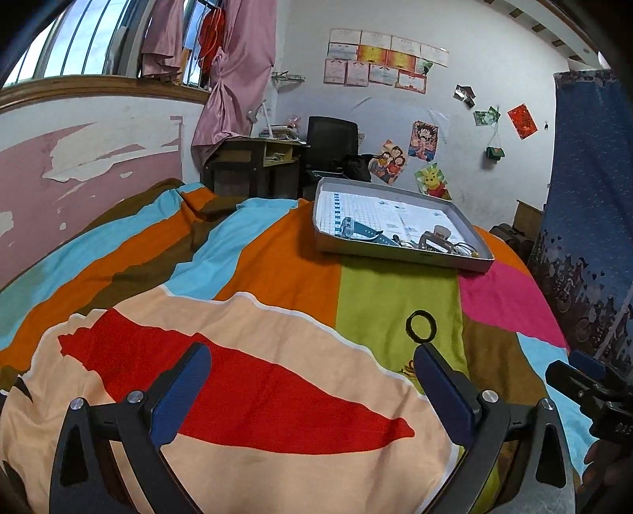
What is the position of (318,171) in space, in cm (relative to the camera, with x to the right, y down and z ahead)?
(4.2, -73.8, 162.7)

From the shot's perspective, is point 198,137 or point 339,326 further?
point 198,137

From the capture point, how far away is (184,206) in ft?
2.622

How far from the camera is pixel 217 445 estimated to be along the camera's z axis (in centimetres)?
16.0

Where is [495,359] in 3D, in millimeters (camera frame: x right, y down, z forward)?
(275, 127, 276)

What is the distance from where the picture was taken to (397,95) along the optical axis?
1655 millimetres

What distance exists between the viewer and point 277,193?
2.300 meters

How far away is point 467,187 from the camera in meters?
1.897

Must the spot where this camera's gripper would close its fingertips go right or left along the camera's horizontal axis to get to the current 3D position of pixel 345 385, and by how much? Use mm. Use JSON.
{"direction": "right", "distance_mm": 35}

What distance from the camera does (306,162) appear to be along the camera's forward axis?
174.7 centimetres

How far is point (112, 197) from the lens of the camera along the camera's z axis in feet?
2.072

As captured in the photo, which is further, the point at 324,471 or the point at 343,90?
the point at 343,90

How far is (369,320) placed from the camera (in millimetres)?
322

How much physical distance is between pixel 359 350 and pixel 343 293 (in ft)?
0.292

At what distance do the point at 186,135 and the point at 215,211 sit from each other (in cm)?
60.8

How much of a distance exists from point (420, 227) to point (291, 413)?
1.404ft

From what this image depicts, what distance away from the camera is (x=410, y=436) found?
188 millimetres

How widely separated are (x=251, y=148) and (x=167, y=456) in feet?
4.045

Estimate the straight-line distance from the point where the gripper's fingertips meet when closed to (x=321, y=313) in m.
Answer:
0.181

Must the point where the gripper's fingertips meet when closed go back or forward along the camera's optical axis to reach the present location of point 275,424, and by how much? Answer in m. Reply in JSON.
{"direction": "forward", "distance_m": 0.058}

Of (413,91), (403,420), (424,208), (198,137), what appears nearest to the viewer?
(403,420)

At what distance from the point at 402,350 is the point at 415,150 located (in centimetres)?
216.2

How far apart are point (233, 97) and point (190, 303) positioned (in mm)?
1485

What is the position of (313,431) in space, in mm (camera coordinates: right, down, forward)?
(0, 142, 189)

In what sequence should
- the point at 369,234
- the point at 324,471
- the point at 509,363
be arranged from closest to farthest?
1. the point at 324,471
2. the point at 509,363
3. the point at 369,234

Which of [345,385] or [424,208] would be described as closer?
[345,385]

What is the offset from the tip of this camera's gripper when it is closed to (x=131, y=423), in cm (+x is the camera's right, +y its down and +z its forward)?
(-5.5, 1.0, -8.3)
